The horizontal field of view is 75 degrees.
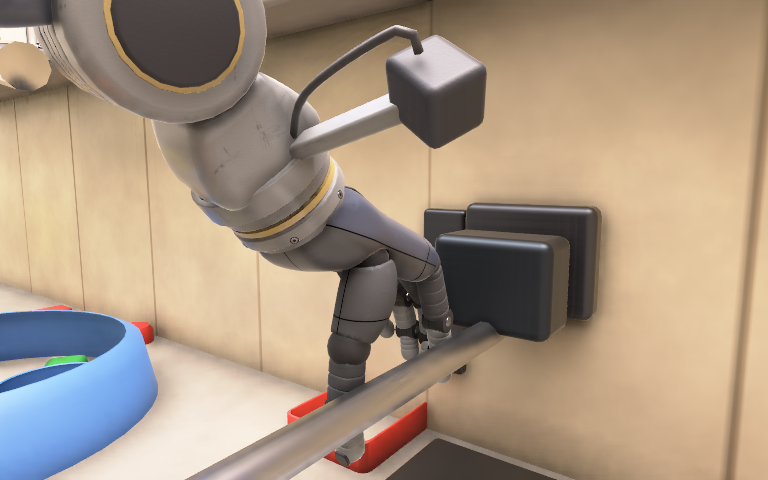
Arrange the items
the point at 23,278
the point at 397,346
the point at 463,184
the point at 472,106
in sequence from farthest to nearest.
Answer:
the point at 23,278 > the point at 397,346 > the point at 463,184 > the point at 472,106

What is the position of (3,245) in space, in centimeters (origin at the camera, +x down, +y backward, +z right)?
(1.3, -116.4, -87.9)

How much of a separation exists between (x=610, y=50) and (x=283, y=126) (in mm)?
287

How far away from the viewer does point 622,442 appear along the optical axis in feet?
1.304

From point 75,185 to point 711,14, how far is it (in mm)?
971

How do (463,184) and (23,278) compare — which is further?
(23,278)

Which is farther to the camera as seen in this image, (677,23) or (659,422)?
(659,422)

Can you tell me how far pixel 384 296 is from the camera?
0.253 meters

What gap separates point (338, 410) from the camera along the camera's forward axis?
0.227 metres

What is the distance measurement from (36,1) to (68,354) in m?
0.705

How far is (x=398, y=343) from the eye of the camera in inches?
20.39

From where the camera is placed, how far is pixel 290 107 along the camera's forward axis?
0.653 feet

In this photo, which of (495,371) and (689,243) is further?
(495,371)

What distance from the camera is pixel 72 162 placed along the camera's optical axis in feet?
2.992

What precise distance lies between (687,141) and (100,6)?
0.358 m

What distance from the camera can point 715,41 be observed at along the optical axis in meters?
0.335

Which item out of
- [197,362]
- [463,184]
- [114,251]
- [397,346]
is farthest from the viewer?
[114,251]

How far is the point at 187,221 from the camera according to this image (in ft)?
2.355

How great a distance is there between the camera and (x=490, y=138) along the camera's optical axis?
1.430 feet

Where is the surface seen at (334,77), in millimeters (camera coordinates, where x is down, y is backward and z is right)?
(-171, -531, -52)

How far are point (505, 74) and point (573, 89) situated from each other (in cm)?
5.9

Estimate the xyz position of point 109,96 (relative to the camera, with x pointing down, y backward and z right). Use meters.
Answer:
(-0.045, -0.158, -0.086)

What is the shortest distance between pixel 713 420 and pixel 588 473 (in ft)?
0.355
